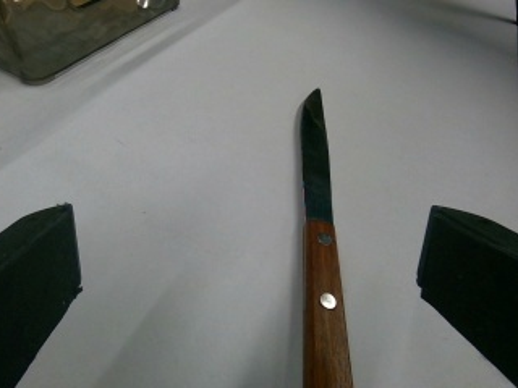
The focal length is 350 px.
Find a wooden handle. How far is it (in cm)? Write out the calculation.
Position in the image: (321, 362)
Edges: (305, 304), (342, 304)
Span in pixels = 342 - 305 = 37 px
Actual span ≈ 1.3 cm
Depth = focal length × actual span / span in pixels = 350 × 1.3 / 37 = 12.3 cm
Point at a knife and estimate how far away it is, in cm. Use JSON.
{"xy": [324, 325], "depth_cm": 12.2}
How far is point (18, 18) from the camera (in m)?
0.17
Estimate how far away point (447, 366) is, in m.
0.13
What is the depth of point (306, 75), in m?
0.24
